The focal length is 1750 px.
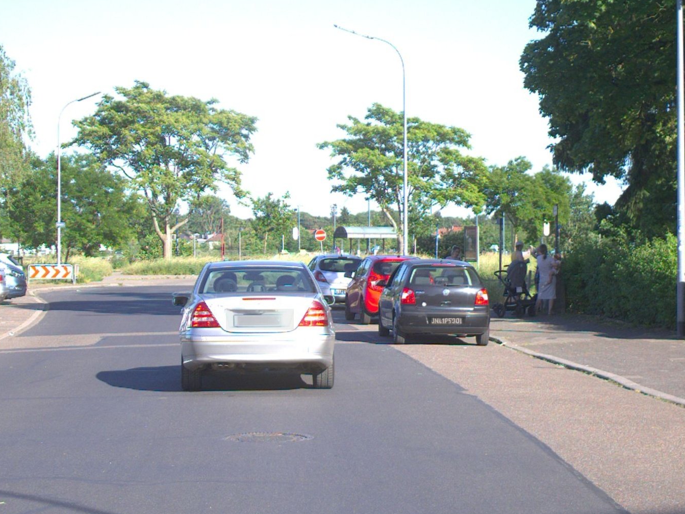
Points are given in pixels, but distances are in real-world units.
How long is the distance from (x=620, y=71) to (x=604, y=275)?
460 centimetres

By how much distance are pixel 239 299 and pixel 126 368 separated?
5551 mm

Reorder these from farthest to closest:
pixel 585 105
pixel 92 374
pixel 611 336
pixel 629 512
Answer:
pixel 585 105 > pixel 611 336 > pixel 92 374 > pixel 629 512

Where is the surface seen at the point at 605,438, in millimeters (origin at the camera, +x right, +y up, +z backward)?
(2182, -1492, -14485)

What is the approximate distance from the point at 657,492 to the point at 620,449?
2.35m

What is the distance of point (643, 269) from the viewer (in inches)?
1322

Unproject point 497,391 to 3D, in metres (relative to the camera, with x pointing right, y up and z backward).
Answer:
(1.74, -1.49, -19.55)

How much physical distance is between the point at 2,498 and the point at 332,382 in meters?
8.24

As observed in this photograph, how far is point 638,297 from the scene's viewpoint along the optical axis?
1373 inches

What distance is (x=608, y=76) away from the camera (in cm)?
3457

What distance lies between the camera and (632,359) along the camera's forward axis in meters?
25.8

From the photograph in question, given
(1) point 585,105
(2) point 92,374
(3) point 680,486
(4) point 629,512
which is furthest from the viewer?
(1) point 585,105

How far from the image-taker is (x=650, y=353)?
26528 mm

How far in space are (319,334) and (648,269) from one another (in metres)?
16.5

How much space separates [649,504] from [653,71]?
1071 inches

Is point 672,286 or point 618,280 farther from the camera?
point 618,280

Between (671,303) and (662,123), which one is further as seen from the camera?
(662,123)

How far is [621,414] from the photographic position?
16.8m

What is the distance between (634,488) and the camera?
11.5m

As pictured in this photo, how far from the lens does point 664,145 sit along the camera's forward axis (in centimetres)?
4020

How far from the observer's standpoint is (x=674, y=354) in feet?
86.4

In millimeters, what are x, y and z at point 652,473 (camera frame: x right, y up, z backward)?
(2146, -1487, -12095)

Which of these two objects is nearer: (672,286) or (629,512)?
(629,512)
